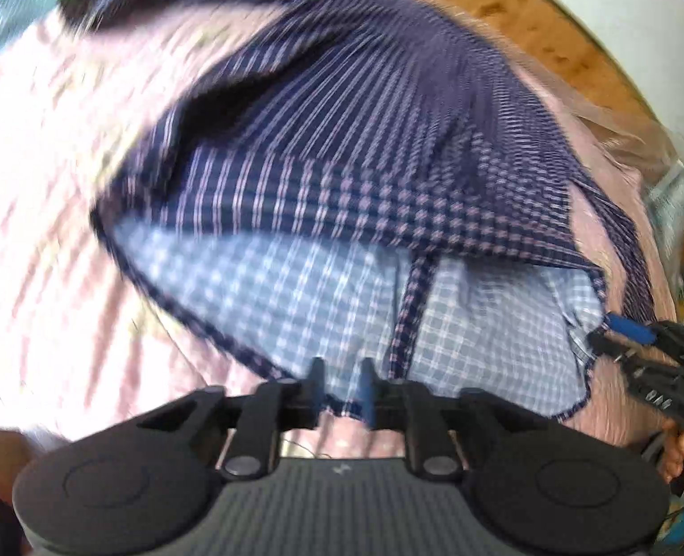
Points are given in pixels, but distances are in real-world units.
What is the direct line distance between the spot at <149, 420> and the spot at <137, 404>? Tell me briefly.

About 13.0 centimeters, straight-line.

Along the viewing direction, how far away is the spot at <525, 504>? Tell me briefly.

Looks like 4.2 centimeters.

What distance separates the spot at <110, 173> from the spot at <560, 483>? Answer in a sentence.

I'd say 31.0 centimeters.

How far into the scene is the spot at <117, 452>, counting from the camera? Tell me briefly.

Approximately 5.2 centimeters.

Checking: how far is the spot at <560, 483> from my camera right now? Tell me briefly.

About 4.4 centimeters.

